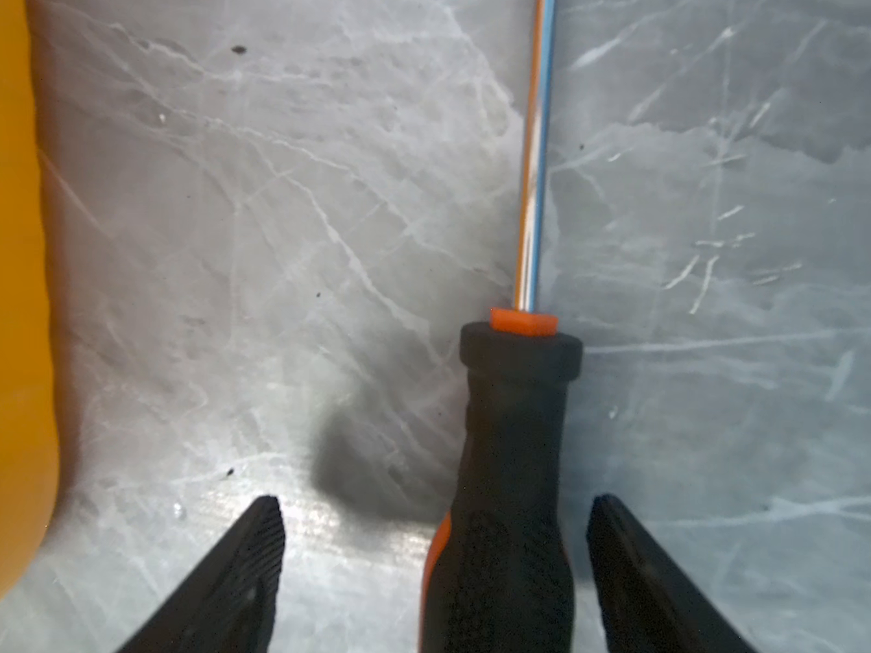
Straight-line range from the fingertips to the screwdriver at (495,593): 17 mm.
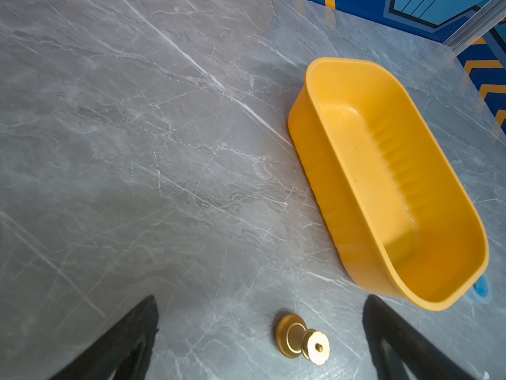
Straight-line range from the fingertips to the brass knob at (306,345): 75 mm.
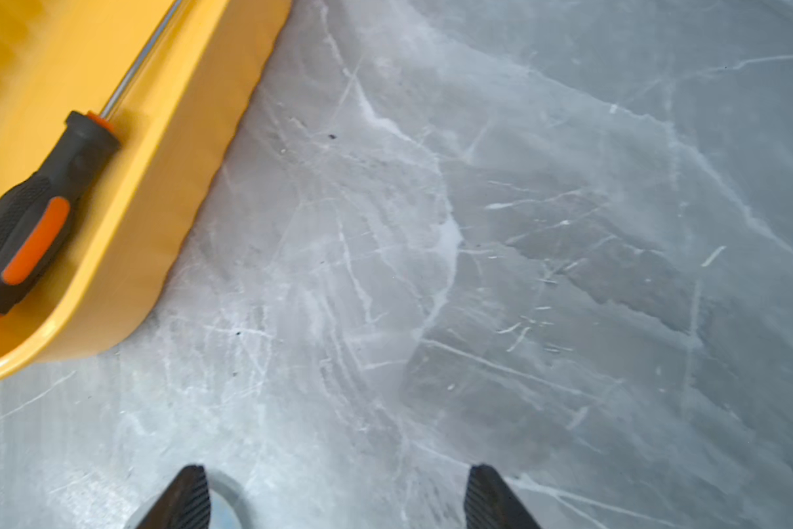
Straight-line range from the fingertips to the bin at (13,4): 290 mm.
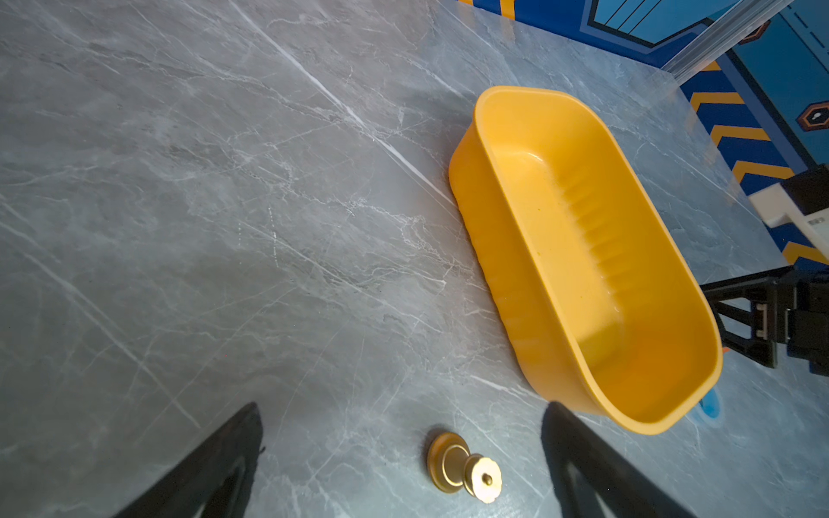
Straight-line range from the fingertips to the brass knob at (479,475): 80 mm.
